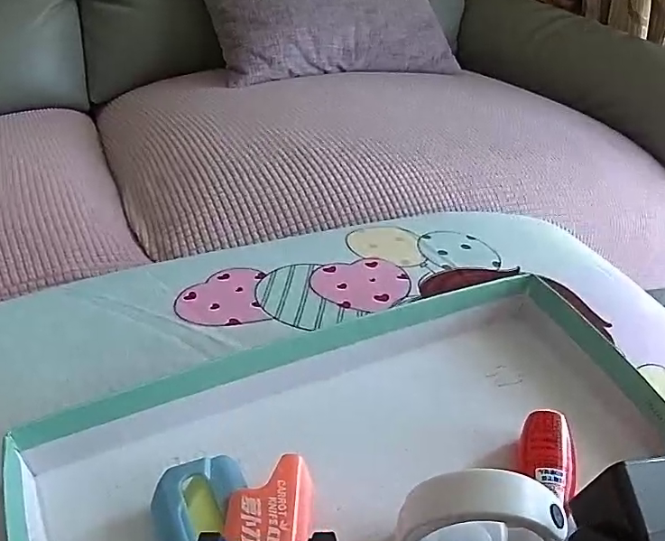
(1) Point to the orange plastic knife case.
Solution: <278, 527>
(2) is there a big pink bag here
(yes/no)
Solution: No.
